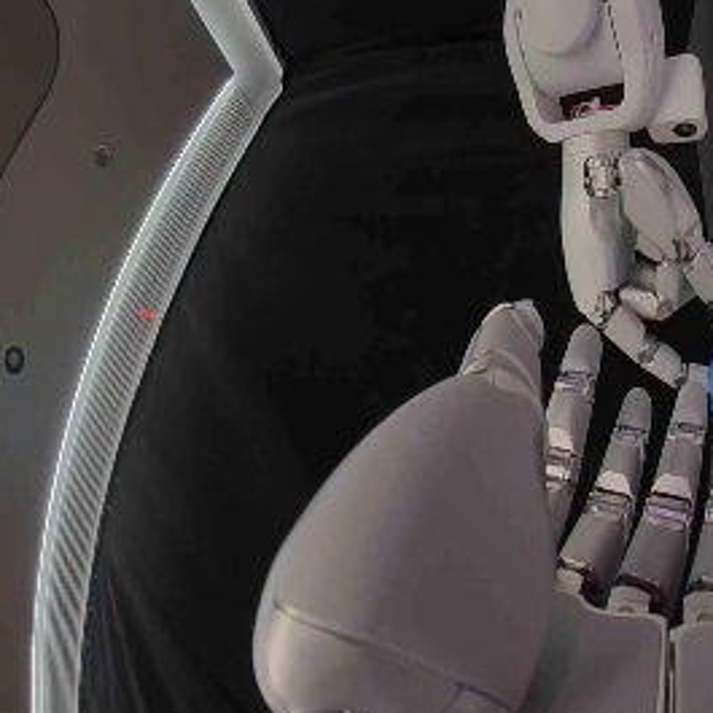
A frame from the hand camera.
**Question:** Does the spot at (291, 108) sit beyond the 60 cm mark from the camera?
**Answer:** yes

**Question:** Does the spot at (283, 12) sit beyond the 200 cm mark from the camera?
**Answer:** no

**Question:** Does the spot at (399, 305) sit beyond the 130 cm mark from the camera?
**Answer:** no

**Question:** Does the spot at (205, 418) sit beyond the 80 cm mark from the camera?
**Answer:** yes

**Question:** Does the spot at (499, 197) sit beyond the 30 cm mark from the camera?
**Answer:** yes

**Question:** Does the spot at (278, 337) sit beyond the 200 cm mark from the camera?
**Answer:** no

